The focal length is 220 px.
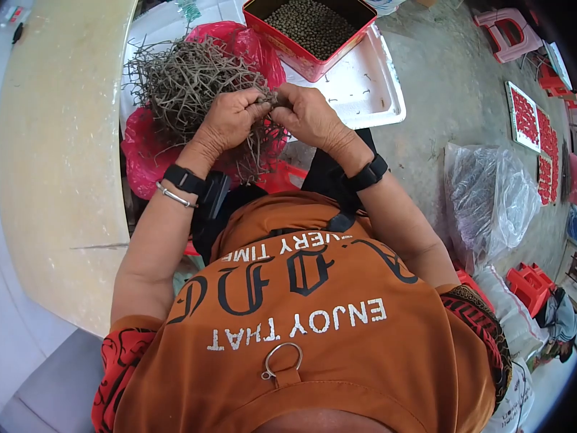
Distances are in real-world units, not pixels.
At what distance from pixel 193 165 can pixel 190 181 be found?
0.070 ft

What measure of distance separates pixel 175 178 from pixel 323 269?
0.208 m

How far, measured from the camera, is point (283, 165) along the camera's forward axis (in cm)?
80.9

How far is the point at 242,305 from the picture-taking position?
17.3 centimetres

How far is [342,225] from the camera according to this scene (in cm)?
27.5

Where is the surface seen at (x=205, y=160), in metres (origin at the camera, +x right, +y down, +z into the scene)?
(-0.105, -0.072, 0.265)

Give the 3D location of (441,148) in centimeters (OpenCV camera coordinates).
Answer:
(77.6, -33.8, 88.4)

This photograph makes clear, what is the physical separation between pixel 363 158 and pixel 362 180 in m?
0.030

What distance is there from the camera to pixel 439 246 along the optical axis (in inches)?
9.46

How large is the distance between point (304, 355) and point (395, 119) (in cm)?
42.6

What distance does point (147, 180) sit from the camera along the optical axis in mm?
371

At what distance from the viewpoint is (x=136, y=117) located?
350 mm

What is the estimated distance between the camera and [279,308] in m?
0.168

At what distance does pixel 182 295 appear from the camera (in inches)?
7.39

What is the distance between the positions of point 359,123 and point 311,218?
22.9 centimetres

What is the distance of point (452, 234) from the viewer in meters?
0.956

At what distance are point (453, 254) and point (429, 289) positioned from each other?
127.6 centimetres

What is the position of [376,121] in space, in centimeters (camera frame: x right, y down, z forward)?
(17.6, -18.2, 38.0)
